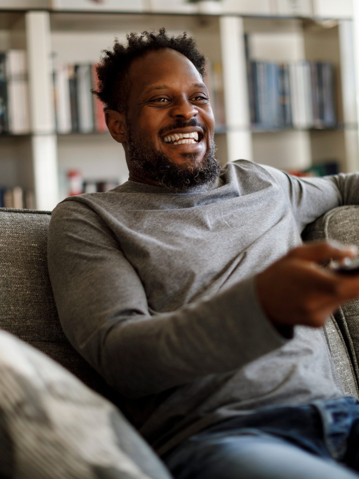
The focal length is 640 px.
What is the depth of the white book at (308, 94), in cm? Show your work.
Endpoints: (305, 61), (309, 128)
True size ≈ 34.5 cm
Size in pixels = √((309 − 305)² + (128 − 61)²) = 67 px
Distance = focal length × true size ÷ size in pixels = 640 × 34.5 ÷ 67 = 329.6 cm
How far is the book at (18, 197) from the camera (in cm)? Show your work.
Endpoints: (17, 186), (18, 208)
True size ≈ 10.1 cm
Size in pixels = √((18 − 17)² + (208 − 186)²) = 22 px
Distance = focal length × true size ÷ size in pixels = 640 × 10.1 ÷ 22 = 293.8 cm
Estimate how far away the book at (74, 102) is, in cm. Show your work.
Endpoints: (71, 64), (74, 132)
True size ≈ 31.2 cm
Size in pixels = √((74 − 71)² + (132 − 64)²) = 68 px
Distance = focal length × true size ÷ size in pixels = 640 × 31.2 ÷ 68 = 293.6 cm
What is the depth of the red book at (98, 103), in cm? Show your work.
Endpoints: (93, 64), (101, 132)
True size ≈ 31.9 cm
Size in pixels = √((101 − 93)² + (132 − 64)²) = 68 px
Distance = focal length × true size ÷ size in pixels = 640 × 31.9 ÷ 68 = 300.2 cm
